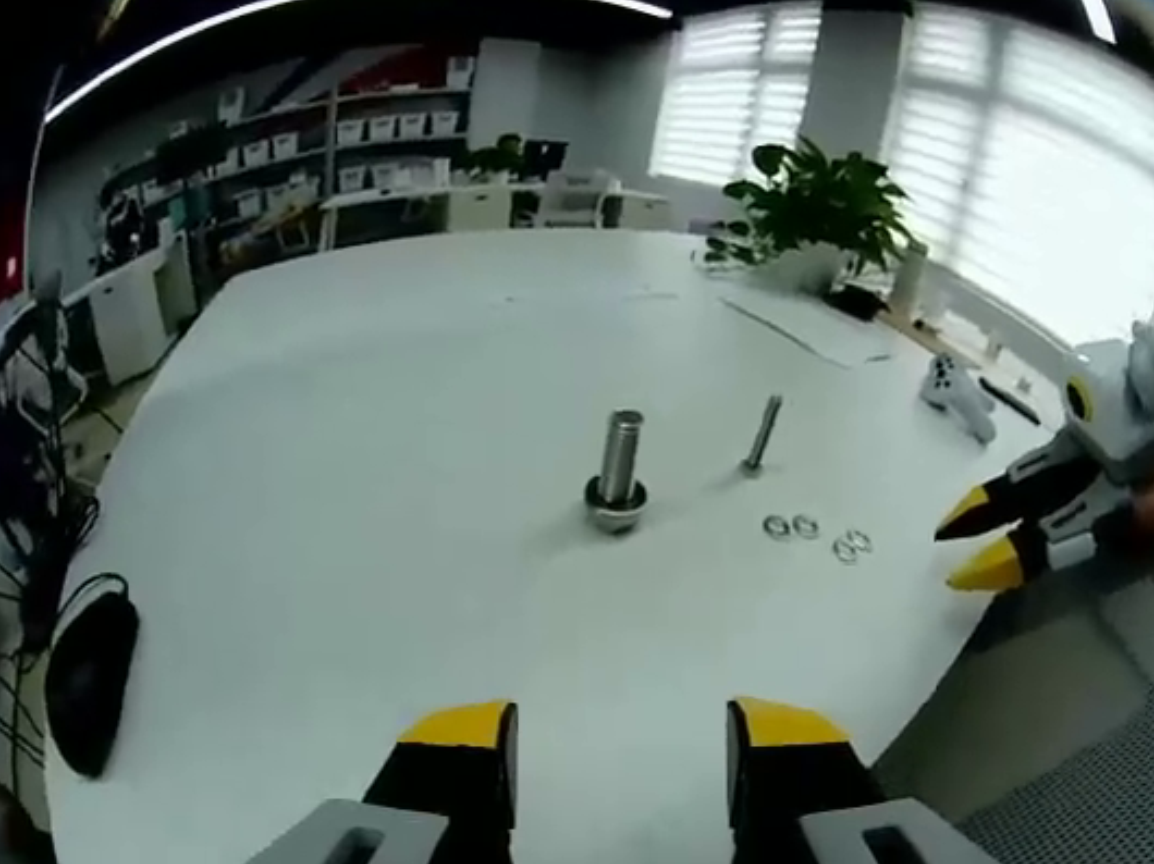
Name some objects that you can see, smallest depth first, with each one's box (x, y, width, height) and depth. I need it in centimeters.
large metal bolt: [584, 409, 63, 124], 25.4 cm
white game controller: [921, 353, 74, 91], 49.5 cm
green potted plant: [705, 137, 207, 157], 75.7 cm
green potted plant: [455, 133, 68, 50], 257.7 cm
black computer monitor: [523, 139, 45, 42], 279.7 cm
white storage box: [431, 111, 28, 26], 321.9 cm

